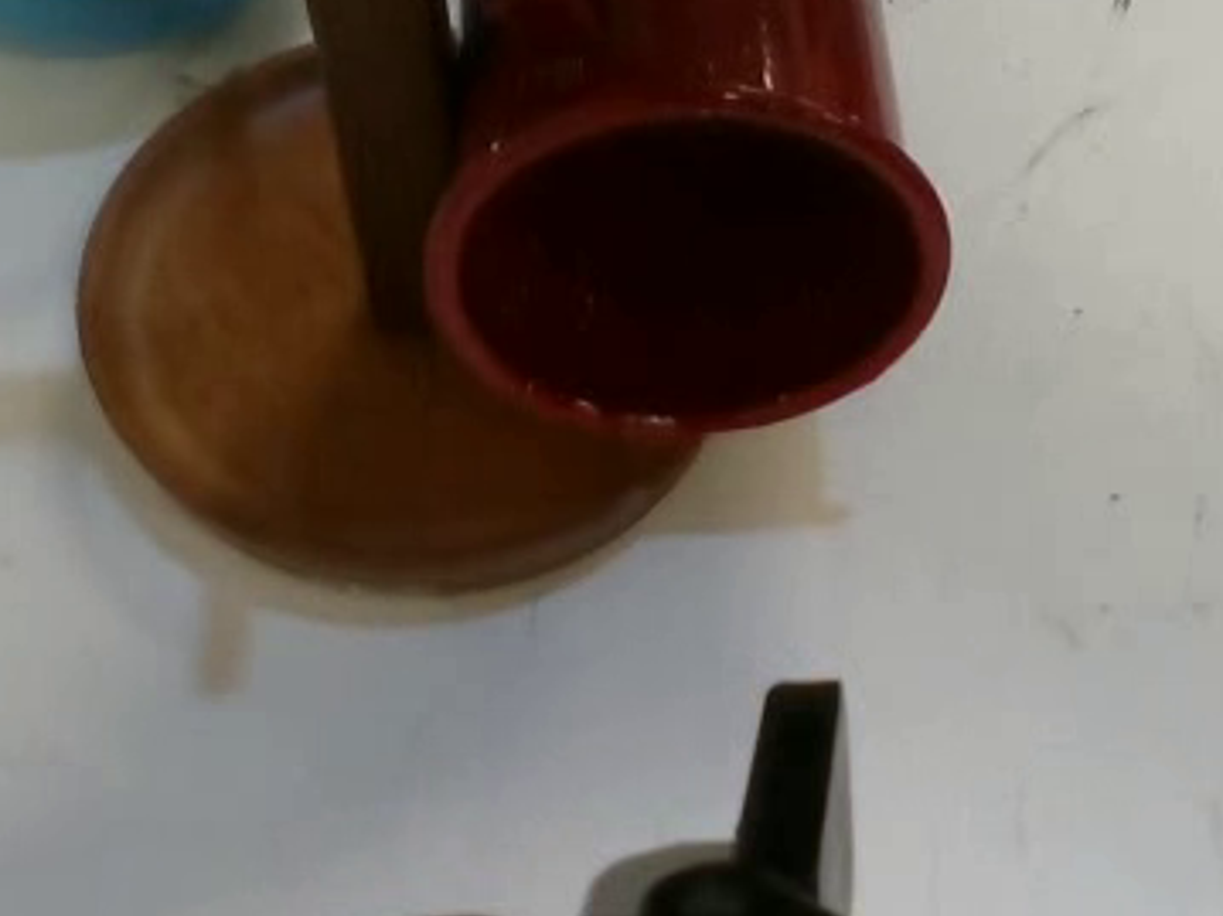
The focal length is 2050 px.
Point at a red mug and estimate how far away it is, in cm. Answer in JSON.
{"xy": [689, 240], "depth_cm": 45.8}
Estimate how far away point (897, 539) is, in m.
0.464
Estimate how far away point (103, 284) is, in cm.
45.8
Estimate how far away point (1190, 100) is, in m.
0.541
